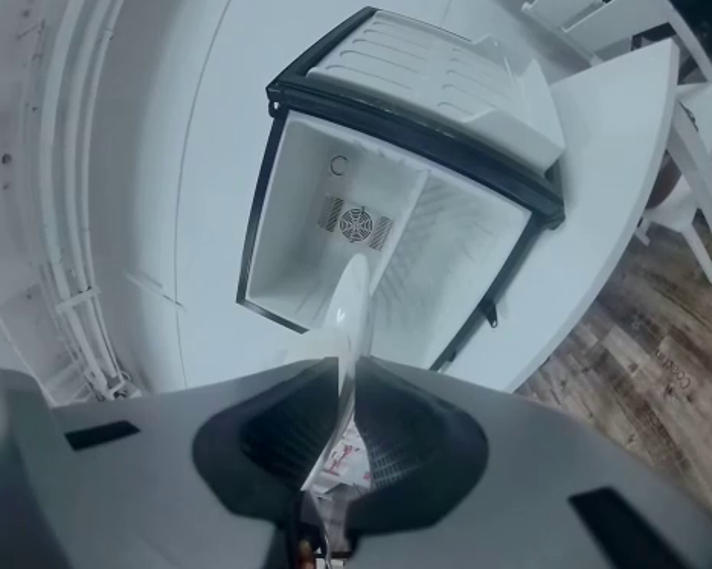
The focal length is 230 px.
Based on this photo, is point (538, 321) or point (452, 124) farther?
point (538, 321)

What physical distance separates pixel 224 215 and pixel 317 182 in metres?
0.845

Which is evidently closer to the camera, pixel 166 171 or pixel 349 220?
pixel 349 220

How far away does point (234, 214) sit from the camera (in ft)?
3.544

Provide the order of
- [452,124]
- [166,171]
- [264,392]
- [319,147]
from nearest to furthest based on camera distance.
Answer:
[264,392], [452,124], [319,147], [166,171]

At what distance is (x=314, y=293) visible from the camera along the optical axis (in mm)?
560

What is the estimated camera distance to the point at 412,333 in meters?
0.569

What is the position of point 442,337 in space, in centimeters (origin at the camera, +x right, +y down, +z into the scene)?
(17.3, 11.0, 45.0)

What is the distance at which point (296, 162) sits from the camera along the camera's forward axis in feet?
1.221

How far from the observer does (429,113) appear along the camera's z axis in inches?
9.40

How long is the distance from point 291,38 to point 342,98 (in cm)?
94.8

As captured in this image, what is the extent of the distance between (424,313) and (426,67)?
534 mm

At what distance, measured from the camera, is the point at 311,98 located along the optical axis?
0.239 m

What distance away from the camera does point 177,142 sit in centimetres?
91.7

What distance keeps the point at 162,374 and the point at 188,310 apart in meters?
1.318

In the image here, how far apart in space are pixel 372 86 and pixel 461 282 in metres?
0.391

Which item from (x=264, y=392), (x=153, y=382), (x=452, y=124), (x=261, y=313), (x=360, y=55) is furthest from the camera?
(x=153, y=382)

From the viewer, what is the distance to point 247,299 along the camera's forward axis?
1.526ft

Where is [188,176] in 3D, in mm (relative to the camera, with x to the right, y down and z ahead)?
(-934, -566, 1005)

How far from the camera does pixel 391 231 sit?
55.6 centimetres

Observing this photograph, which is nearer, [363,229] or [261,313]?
[261,313]

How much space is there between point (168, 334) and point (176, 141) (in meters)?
1.572

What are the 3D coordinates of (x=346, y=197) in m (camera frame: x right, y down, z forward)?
(-0.022, -0.210, 0.531)
